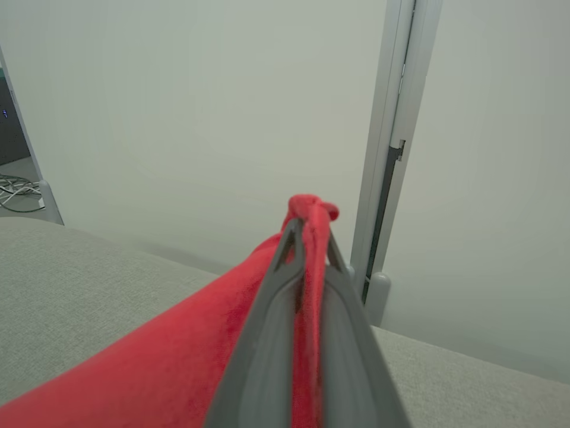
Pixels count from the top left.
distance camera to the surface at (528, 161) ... 36.4 cm
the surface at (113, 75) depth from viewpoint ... 62.8 cm
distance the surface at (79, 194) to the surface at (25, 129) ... 24.0 cm
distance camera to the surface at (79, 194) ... 87.7 cm
